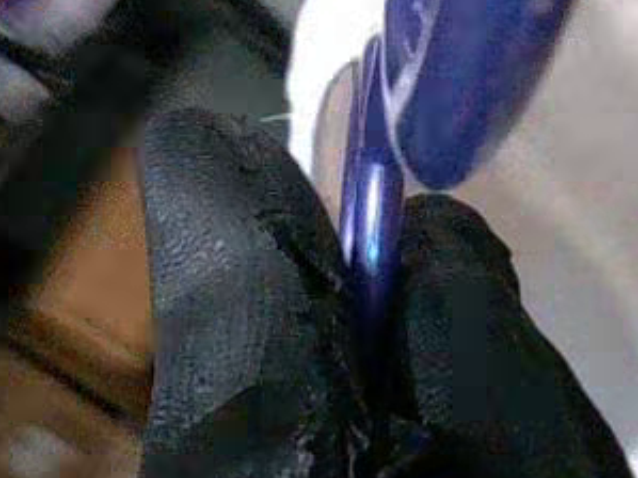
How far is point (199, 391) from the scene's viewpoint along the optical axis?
0.063m

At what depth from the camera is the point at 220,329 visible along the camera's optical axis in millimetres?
65

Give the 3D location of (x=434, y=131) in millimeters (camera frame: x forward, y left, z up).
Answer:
(64, -8, 8)

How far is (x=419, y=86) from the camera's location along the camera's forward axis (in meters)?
0.061

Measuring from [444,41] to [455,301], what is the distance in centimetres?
2.4

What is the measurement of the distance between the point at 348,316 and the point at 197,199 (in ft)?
0.060

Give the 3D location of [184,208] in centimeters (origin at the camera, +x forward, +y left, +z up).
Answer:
(7.7, 1.2, 0.3)

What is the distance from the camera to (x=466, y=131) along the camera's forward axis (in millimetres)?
62

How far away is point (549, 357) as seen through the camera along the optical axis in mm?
71

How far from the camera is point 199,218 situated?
0.075 metres

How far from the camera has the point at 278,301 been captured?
0.067m

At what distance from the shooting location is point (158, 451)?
0.062 metres

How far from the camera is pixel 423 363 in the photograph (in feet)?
0.221

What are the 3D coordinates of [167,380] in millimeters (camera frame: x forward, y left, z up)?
(65, 11, -10)
